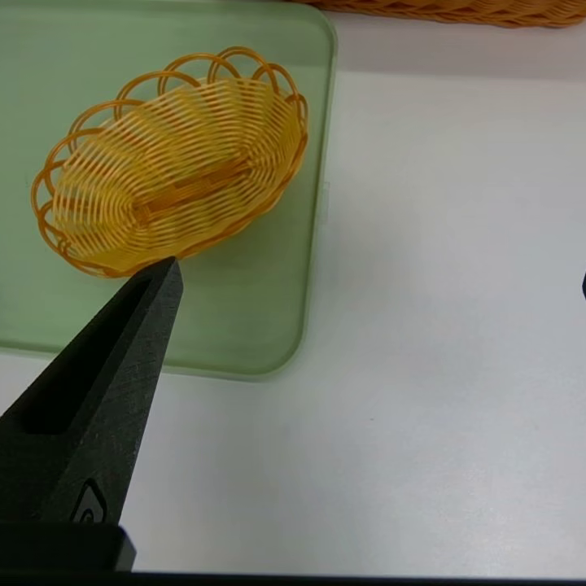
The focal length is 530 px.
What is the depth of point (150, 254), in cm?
34.1
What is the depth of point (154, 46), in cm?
39.3
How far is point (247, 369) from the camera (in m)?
0.355
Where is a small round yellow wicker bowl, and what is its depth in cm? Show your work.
Position in the image: (170, 168)
Endpoints: (39, 229), (303, 97)
Size in the image = √((303 - 39)² + (229 - 97)²) = 295 px
Physical size ≈ 18.2 cm
Distance = focal length · physical size / size in the image = 530 · 18.2 / 295 = 32.7 cm
